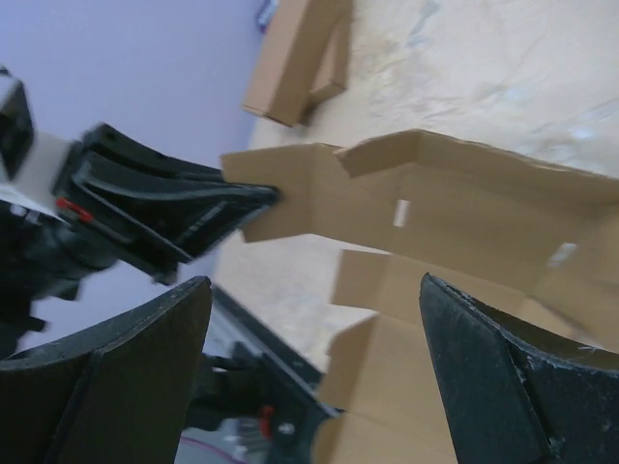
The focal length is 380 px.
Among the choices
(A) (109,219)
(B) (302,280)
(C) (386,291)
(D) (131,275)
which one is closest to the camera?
(A) (109,219)

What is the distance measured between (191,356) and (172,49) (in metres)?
0.65

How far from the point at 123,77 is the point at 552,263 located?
0.64 m

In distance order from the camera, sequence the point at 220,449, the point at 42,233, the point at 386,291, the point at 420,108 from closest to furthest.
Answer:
the point at 42,233, the point at 386,291, the point at 420,108, the point at 220,449

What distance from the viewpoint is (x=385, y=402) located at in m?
0.32

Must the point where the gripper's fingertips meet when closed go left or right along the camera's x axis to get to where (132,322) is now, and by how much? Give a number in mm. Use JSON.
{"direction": "left", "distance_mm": 44}

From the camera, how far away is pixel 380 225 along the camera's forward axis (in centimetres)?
27.8

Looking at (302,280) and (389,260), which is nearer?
(389,260)

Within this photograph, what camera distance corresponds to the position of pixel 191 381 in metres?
0.13

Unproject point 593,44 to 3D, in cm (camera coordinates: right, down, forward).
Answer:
(22.2, -15.5, 30.2)

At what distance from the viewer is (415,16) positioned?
0.46 metres

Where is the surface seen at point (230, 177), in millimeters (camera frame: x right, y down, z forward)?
(-58, -41, 255)

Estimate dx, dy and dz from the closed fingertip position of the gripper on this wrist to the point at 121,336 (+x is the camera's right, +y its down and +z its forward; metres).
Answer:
(-0.042, 0.004, -0.065)

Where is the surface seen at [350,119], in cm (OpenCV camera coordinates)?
(4.5, -16.0, 51.2)

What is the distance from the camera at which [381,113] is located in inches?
18.50

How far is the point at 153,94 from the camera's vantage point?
0.63 m

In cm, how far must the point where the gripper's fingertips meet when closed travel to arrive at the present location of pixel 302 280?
38.6

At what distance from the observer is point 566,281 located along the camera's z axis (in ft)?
0.79

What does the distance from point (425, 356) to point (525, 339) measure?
0.821 ft

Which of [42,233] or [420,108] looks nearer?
[42,233]

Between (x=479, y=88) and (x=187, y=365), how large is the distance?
1.228ft

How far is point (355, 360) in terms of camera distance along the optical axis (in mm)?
322

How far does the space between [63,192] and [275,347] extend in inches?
15.47

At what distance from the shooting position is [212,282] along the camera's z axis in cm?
74.0

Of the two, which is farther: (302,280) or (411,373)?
(302,280)

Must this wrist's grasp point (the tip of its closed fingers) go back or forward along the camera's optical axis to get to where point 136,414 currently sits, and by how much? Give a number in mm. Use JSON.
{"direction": "back", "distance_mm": 61}

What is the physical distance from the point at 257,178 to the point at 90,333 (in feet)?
0.60
